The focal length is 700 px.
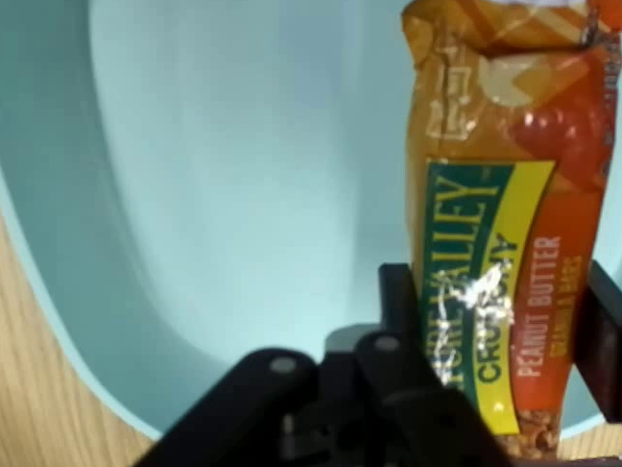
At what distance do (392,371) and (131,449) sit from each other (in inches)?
6.92

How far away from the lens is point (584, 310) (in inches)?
5.73

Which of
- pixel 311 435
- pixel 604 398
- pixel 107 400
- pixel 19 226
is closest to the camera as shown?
pixel 311 435

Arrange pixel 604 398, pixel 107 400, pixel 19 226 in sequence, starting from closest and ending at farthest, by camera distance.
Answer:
pixel 604 398
pixel 19 226
pixel 107 400

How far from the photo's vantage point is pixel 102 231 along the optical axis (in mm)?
208

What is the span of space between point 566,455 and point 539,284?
0.470 ft

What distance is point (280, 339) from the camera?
232mm

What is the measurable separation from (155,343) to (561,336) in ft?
0.424

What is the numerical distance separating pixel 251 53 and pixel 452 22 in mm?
77

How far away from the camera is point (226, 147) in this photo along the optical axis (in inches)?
7.94

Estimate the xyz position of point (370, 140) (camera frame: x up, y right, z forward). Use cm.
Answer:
(2.6, 1.7, 19.9)

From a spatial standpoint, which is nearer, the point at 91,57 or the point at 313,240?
the point at 91,57

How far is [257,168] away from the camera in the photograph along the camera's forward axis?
8.04 inches

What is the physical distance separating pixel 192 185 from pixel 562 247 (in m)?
0.111

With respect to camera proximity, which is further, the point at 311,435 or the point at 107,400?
the point at 107,400

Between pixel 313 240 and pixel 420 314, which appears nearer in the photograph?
pixel 420 314

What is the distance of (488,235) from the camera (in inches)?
5.39

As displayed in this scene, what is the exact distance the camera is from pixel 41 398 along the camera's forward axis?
0.818 ft

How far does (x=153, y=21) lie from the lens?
186mm

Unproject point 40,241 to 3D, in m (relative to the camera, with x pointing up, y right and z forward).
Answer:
(-0.002, -0.070, 0.189)

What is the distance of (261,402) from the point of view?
10.9 cm

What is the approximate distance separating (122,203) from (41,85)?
0.041 m

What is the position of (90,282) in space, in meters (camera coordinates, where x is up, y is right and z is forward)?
(-0.014, -0.063, 0.206)
